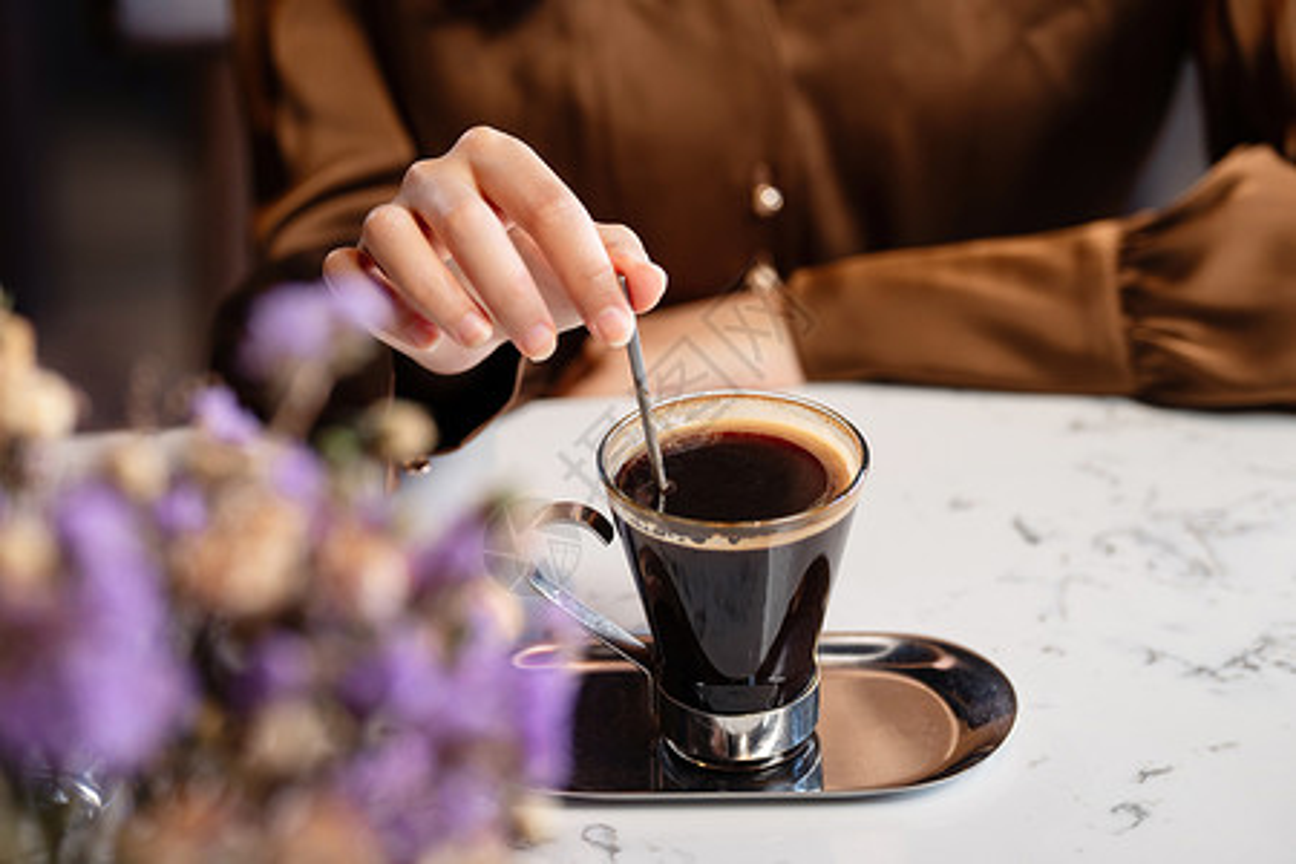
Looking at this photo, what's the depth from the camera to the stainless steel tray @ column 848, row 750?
68 cm
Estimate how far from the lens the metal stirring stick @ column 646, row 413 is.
65 cm
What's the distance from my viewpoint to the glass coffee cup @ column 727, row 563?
63 cm
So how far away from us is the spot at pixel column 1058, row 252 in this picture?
93 cm
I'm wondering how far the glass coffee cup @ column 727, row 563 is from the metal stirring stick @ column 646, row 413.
5 cm
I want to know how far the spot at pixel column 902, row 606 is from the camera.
75 cm
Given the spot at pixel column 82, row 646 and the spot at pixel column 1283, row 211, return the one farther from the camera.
the spot at pixel column 1283, row 211
